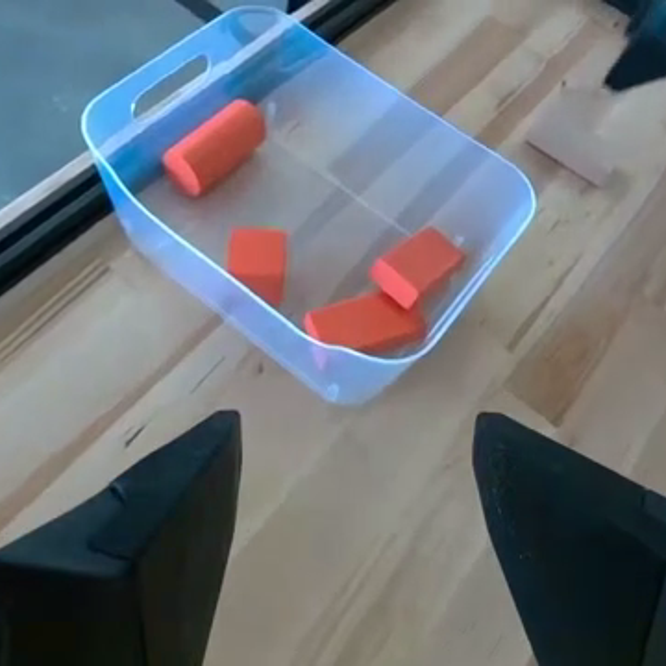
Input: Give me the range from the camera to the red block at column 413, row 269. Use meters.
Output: roughly 0.324 m
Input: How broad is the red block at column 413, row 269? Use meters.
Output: roughly 0.033 m
